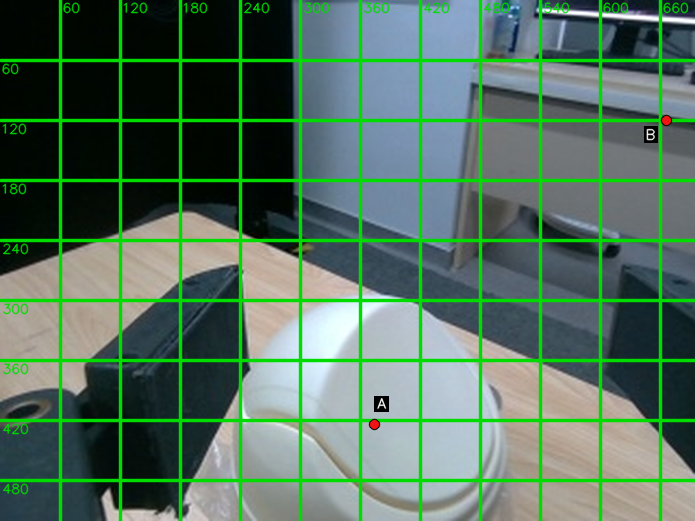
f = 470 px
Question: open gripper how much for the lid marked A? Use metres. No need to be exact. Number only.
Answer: 0.11

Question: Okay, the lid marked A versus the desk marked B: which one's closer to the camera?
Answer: lid

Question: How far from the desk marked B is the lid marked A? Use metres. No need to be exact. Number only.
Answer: 1.27

